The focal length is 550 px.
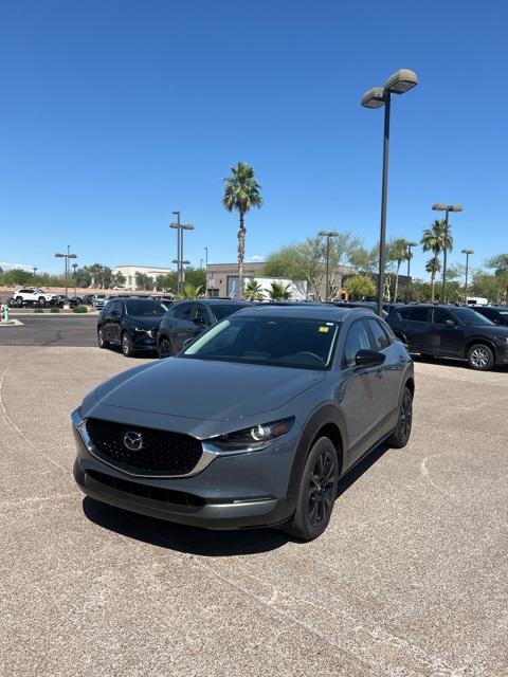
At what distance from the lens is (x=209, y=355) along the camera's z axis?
465 cm

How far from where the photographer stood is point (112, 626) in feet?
8.91

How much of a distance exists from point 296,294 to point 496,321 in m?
54.4

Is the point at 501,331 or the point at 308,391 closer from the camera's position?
the point at 308,391

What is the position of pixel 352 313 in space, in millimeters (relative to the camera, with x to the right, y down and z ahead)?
(938, -236, 5168)

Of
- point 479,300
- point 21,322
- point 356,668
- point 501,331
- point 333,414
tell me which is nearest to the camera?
point 356,668

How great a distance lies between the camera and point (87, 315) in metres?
46.3

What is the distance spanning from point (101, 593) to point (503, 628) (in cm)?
214

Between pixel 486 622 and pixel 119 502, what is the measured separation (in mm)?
2162

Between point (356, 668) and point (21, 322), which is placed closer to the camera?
point (356, 668)

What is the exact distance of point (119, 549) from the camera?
11.5 ft

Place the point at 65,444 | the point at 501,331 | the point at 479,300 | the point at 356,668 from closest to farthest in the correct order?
the point at 356,668 < the point at 65,444 < the point at 501,331 < the point at 479,300

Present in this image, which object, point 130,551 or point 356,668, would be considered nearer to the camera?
point 356,668

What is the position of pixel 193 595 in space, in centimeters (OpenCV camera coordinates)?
(-34, 141, 300)

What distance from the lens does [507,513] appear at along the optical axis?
434cm

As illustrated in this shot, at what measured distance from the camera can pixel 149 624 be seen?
2.74m

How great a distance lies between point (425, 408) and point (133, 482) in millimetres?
6289

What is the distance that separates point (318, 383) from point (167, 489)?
1.31 meters

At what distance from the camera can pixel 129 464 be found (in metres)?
3.33

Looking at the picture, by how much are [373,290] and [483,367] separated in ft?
196

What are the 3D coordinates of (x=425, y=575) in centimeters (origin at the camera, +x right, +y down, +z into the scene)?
(105, 145, 332)

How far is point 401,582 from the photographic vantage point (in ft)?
10.6

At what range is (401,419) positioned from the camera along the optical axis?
19.8 ft
